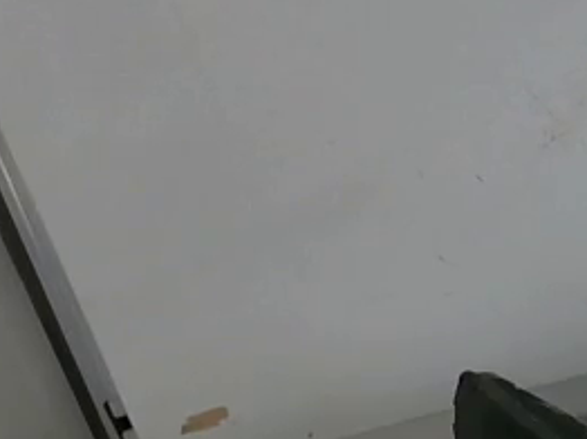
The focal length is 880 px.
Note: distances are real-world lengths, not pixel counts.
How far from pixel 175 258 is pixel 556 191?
174mm

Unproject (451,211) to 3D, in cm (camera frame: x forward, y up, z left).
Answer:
(34.8, 0.2, -6.1)

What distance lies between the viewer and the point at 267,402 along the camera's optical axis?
403 millimetres

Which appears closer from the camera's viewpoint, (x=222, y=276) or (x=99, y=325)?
(x=222, y=276)

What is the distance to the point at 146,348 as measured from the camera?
0.428 metres

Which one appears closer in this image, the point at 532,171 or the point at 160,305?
the point at 532,171

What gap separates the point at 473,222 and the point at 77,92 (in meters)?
0.196

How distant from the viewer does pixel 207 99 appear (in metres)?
0.387

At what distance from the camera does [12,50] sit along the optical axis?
1.409ft

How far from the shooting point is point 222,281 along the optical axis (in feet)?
1.316

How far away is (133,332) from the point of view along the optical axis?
0.430 m

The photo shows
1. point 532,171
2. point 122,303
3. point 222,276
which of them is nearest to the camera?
point 532,171

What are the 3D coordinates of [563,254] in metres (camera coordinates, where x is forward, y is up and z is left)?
(0.333, -0.013, -0.099)

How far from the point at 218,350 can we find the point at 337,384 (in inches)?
2.40

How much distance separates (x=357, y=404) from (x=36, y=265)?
21.5cm

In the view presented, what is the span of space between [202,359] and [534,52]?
0.201 m

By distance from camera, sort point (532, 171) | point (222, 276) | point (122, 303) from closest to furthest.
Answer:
point (532, 171), point (222, 276), point (122, 303)

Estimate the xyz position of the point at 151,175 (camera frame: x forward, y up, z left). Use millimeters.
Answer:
(407, 20, 67)

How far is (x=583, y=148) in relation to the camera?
32.3 cm

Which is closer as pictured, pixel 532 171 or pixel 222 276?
pixel 532 171

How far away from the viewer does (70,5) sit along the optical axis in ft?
1.339

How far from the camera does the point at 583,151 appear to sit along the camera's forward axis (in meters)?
0.323

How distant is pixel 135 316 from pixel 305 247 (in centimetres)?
10.3
